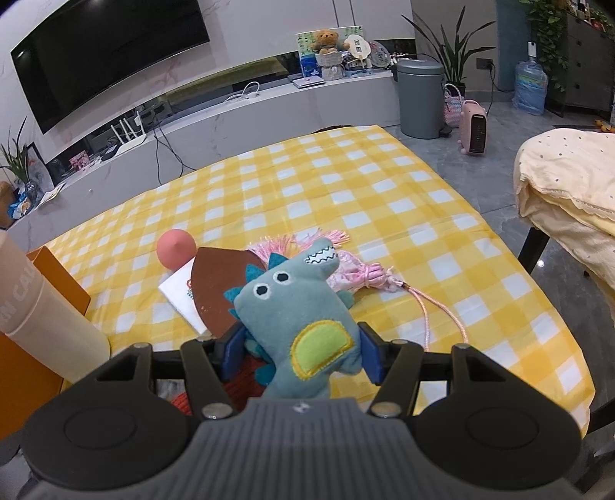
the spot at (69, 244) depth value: 47.6 centimetres
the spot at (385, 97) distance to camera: 124.7 centimetres
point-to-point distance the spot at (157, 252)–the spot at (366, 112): 131.0 centimetres
